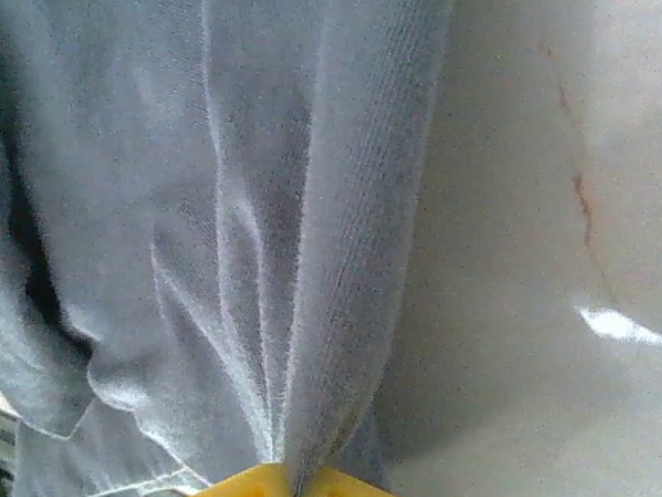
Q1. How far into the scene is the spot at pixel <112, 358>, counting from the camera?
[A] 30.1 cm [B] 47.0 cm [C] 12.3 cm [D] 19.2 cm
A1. [D] 19.2 cm

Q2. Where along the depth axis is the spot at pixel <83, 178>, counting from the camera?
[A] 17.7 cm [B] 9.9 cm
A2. [A] 17.7 cm

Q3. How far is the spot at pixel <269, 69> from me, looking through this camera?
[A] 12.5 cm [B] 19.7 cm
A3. [A] 12.5 cm

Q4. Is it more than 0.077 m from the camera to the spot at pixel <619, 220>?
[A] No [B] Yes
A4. [B] Yes

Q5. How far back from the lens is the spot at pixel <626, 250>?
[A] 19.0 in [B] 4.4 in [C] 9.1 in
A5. [B] 4.4 in

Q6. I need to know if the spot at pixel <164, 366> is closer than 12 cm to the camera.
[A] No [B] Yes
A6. [A] No

